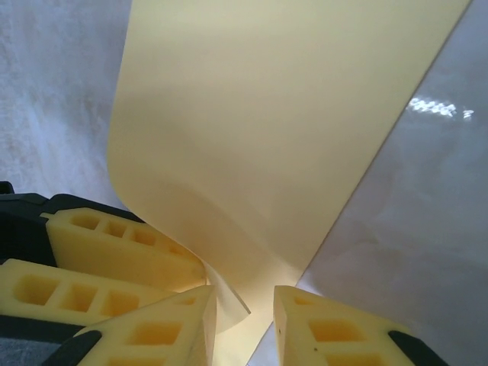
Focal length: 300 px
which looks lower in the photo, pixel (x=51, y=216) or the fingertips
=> the fingertips
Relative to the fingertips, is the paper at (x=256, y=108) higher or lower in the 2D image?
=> higher
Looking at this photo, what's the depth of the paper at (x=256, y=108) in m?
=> 0.095
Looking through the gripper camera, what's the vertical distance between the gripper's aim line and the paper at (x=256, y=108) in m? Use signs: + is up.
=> +0.053
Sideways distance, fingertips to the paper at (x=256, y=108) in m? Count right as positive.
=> +0.003
